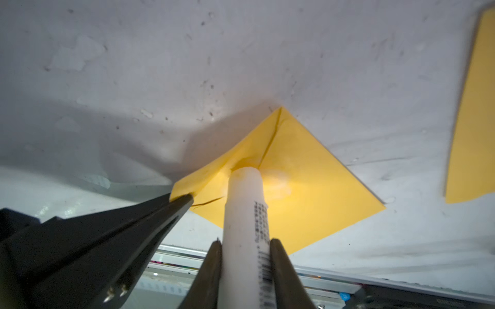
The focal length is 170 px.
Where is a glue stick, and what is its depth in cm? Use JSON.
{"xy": [246, 282], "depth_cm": 6.7}
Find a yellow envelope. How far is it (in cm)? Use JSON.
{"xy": [317, 198], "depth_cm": 13.1}
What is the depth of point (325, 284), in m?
0.225
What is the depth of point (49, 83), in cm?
9.6
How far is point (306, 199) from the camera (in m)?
0.132
